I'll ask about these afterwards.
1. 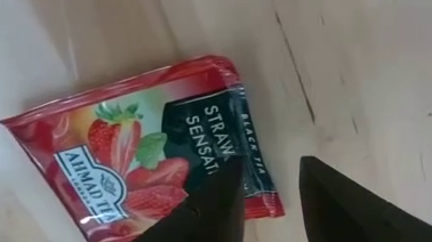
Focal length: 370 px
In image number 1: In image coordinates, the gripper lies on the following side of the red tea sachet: right.
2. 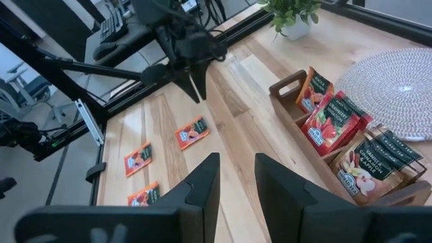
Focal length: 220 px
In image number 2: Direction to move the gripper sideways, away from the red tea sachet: left.
